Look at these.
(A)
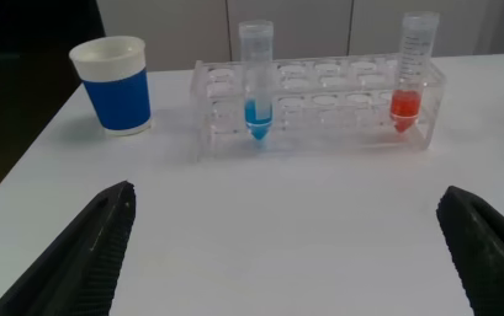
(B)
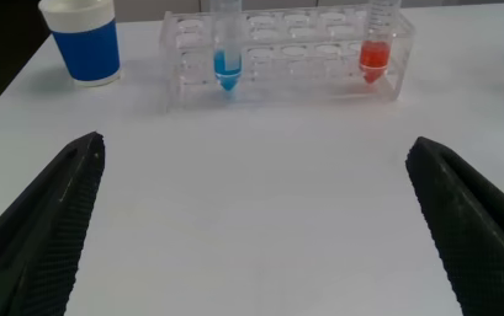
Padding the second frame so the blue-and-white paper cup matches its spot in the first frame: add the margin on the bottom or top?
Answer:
top
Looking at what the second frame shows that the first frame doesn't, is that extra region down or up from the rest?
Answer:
down
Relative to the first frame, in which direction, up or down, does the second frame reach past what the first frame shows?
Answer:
down
